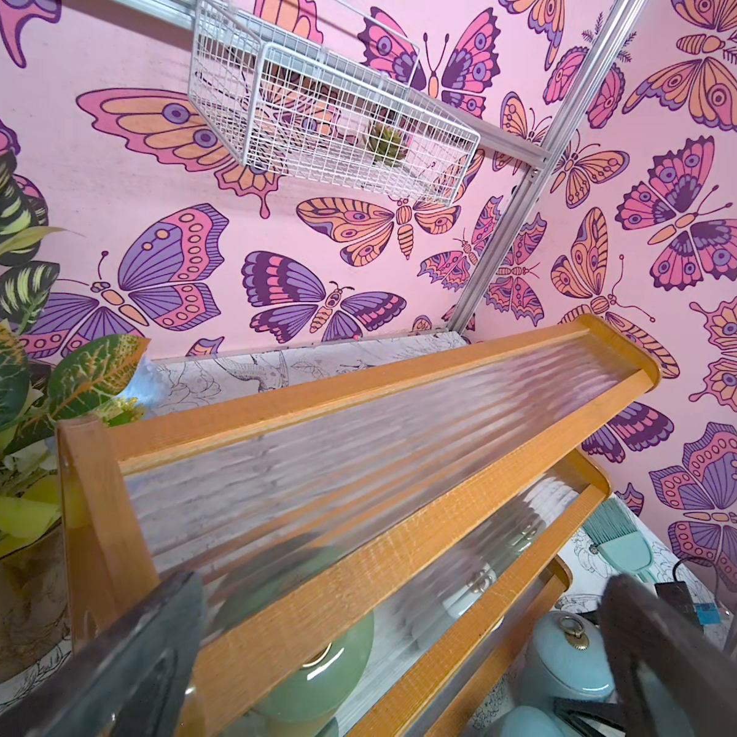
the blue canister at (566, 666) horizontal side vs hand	Right.
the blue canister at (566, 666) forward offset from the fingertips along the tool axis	16.4 centimeters.
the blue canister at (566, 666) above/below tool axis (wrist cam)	33.1 centimeters down.
